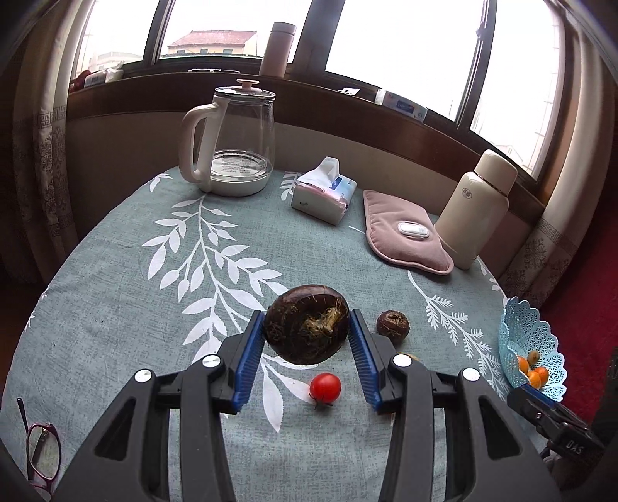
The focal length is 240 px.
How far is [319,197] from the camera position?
39.0cm

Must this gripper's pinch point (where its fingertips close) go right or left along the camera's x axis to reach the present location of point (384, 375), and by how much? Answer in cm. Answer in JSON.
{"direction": "right", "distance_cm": 2.6}

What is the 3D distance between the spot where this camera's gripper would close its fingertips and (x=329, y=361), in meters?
0.113

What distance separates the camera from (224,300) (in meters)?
0.238

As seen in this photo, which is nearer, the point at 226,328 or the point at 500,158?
the point at 226,328

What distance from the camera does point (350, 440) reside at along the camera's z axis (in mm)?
156

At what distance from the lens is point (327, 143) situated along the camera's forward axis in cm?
55.2

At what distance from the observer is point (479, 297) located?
35.7 centimetres

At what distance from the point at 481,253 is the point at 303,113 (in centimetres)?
82.1

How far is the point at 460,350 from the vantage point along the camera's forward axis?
255 mm

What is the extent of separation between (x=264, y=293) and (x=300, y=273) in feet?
0.188

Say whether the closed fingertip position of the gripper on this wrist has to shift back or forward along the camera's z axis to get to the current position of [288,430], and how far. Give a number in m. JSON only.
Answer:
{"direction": "forward", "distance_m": 0.025}

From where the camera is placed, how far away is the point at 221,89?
0.308 meters

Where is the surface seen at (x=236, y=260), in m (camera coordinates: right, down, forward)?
(-0.086, 0.007, 0.284)

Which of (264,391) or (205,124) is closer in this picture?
(264,391)

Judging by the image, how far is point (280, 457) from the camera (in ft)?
0.434

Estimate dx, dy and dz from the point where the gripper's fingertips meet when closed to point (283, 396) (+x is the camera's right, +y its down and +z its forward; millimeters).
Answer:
(-20, 87, 48)

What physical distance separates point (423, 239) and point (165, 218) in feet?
1.371

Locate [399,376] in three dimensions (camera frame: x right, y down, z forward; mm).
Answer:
(30, 40, 66)

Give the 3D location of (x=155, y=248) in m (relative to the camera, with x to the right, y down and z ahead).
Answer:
(-0.188, -0.008, 0.254)

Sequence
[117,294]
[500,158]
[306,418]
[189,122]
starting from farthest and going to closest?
1. [500,158]
2. [189,122]
3. [117,294]
4. [306,418]

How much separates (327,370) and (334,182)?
0.328m

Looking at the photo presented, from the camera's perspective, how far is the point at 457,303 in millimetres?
331

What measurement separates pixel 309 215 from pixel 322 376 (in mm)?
288

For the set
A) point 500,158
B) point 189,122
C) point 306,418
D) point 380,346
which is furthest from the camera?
point 500,158

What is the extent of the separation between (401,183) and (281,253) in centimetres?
46.5
